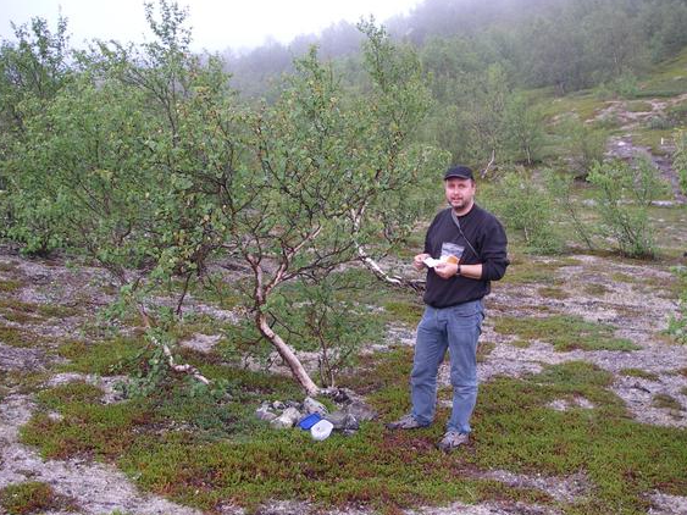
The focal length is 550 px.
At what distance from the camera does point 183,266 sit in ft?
32.0

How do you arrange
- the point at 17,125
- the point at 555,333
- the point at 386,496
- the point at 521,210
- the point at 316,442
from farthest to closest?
the point at 521,210
the point at 17,125
the point at 555,333
the point at 316,442
the point at 386,496

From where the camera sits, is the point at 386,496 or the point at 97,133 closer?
the point at 386,496

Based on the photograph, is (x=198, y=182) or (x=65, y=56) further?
(x=65, y=56)

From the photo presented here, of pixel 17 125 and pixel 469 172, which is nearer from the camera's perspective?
pixel 469 172

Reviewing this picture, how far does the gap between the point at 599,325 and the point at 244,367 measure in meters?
13.0

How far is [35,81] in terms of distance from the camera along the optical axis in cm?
2287

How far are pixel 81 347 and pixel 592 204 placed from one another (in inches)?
1709

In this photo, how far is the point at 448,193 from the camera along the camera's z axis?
8.76 m

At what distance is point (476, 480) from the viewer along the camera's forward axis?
8667 millimetres

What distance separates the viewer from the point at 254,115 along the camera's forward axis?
9045 mm

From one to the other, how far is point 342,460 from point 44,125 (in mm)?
10208

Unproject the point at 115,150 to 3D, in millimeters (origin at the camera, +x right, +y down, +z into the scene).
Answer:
(-4478, -2095, 10881)

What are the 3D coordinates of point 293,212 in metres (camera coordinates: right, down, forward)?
(-0.90, -0.81, 9.94)

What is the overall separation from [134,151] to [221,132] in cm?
231

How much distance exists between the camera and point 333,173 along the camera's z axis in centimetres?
992

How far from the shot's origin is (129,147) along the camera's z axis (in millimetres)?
10685

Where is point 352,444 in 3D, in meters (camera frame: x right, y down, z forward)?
(0.15, 3.31, 9.57)

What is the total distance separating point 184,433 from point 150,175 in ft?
15.4

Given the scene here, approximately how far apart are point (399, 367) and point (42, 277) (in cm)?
1353

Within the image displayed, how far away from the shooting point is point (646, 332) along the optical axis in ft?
59.9

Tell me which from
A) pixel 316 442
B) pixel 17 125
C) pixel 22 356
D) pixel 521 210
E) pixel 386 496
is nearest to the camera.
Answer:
pixel 386 496

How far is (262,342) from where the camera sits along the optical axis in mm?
12343
